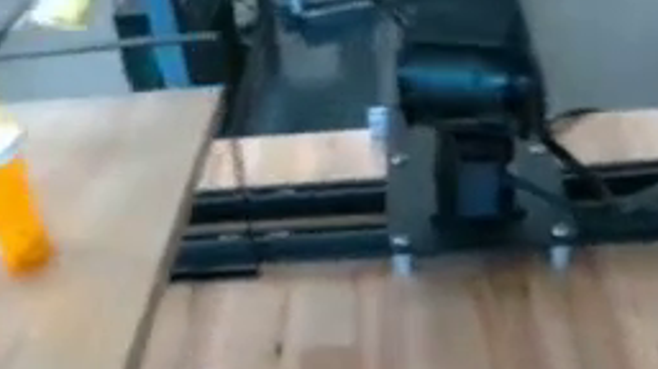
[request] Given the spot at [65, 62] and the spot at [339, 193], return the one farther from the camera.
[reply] The spot at [65, 62] is further away.
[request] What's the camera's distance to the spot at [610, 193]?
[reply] 58.1cm or so.
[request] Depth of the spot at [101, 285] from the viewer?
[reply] Around 35.4cm.
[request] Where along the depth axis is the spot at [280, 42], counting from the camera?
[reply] That's 267.3cm.
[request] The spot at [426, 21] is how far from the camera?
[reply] I'd estimate 52.6cm.
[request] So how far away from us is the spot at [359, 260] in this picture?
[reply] The camera is 58.9cm from the spot at [359, 260].
